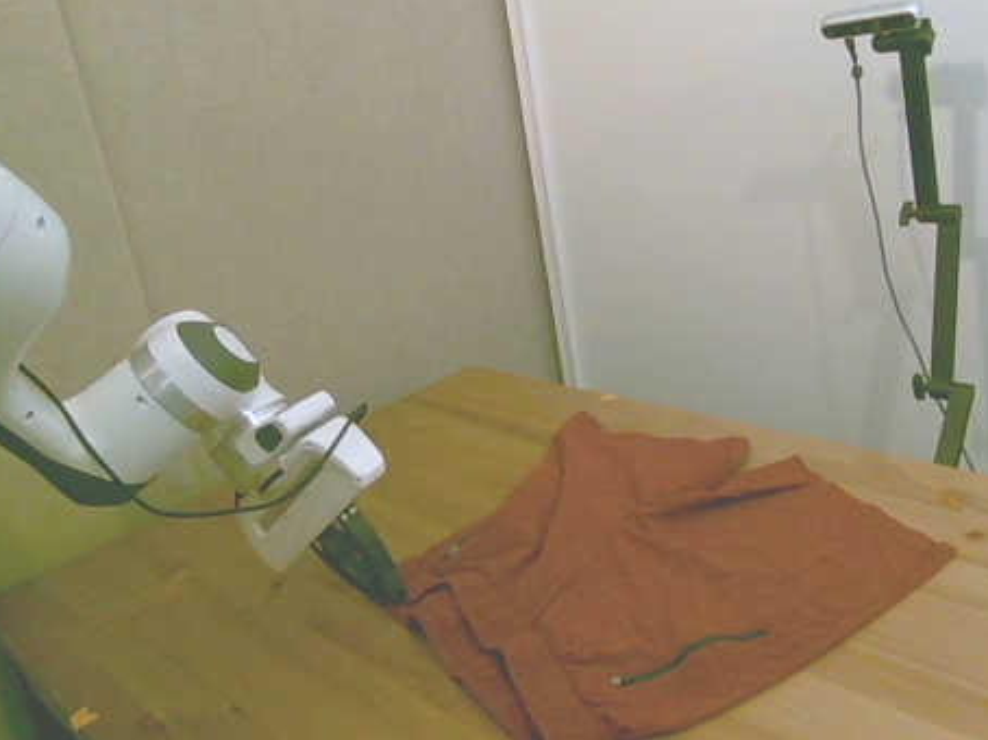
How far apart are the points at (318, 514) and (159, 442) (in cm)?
16.2
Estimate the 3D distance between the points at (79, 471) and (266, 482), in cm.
16.2
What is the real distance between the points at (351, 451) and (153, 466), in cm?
16.4
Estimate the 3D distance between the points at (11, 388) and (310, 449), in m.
0.245
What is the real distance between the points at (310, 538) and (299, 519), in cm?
2.8
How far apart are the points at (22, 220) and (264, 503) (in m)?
0.401
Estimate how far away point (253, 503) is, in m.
0.856
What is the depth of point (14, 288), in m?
0.550
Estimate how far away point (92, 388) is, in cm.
73.4
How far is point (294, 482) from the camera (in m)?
0.823
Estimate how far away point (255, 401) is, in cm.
82.3
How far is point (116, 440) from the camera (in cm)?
71.4
